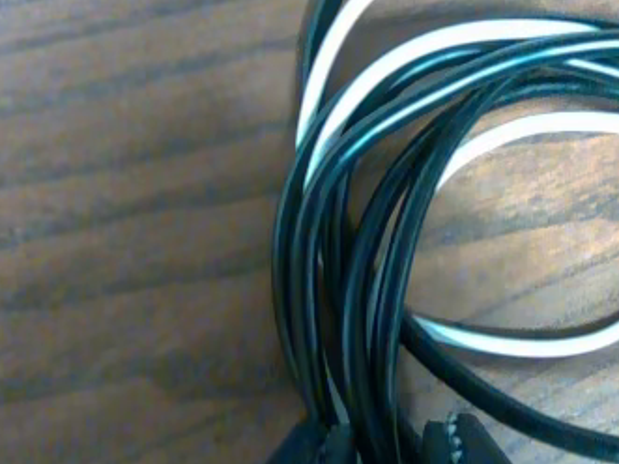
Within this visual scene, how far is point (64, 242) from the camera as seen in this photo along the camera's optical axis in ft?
0.370

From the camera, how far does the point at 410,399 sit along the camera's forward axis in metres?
0.110

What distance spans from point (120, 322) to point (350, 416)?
4.3 cm

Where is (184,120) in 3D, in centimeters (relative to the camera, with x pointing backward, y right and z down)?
(-11.8, -2.3, -2.1)

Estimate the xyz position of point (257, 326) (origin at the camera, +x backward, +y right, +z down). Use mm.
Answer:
(-111, -9, 17)

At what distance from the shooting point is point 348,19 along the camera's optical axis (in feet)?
0.395

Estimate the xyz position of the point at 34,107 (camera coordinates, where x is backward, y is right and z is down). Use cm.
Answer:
(-11.7, -4.9, -2.3)

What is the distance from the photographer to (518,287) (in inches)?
4.52

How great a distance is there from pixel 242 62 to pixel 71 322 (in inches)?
2.24

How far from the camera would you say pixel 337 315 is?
108 millimetres

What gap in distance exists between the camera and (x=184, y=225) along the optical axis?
0.114 metres

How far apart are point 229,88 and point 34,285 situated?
0.162 ft

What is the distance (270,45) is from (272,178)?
2.7cm

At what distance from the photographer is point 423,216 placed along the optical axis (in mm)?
105

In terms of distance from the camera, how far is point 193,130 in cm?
11.8

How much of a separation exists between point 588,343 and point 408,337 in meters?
0.037

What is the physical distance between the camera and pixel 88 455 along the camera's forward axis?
10.6cm
